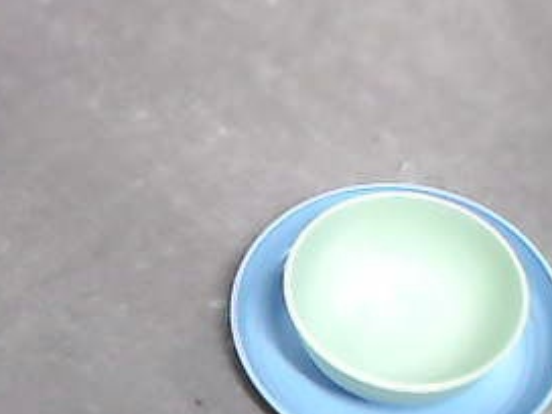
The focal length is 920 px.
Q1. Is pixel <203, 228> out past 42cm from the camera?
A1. Yes

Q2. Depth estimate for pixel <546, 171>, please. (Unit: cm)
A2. 63.9cm

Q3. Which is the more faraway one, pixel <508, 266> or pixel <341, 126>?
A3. Pixel <341, 126>

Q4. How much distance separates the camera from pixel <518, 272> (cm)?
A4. 50.6cm

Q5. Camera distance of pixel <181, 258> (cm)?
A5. 58.3cm

